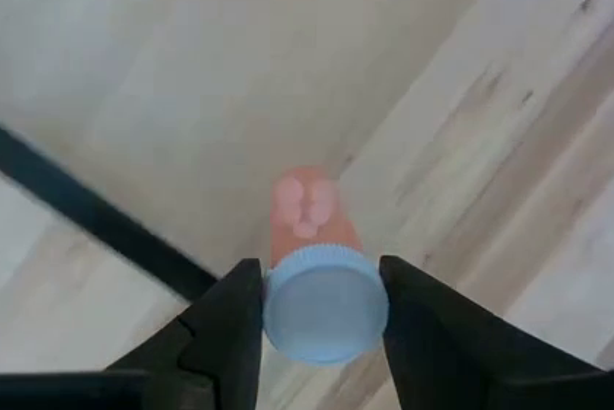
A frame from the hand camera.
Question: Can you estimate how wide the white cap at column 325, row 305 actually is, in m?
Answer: Around 0.024 m.

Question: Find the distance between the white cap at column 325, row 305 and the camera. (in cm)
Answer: Around 9.3 cm.

